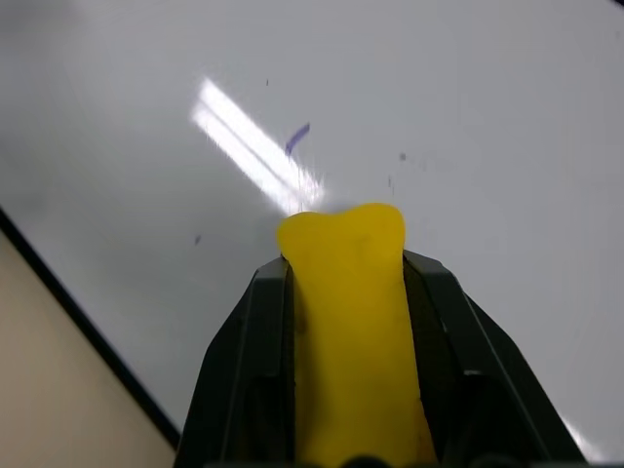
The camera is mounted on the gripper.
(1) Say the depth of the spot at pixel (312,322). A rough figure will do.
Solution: 3 in
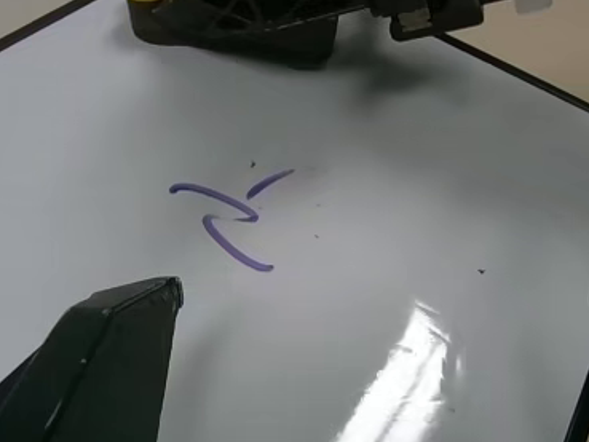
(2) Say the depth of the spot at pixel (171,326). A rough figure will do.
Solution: 4 in
